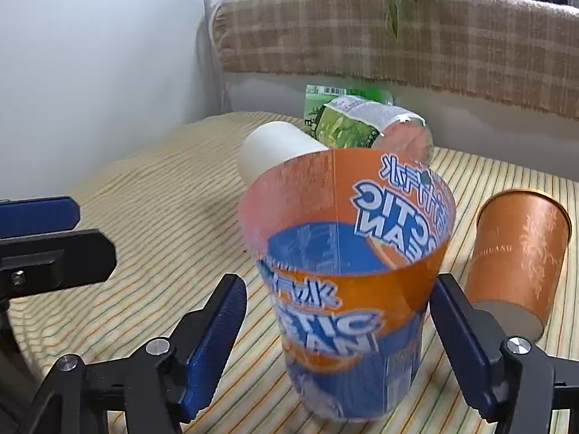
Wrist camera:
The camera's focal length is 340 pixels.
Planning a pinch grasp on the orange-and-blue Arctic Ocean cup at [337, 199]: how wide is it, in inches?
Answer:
2 inches.
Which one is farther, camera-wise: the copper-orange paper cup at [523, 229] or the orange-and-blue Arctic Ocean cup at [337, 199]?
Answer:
The copper-orange paper cup.
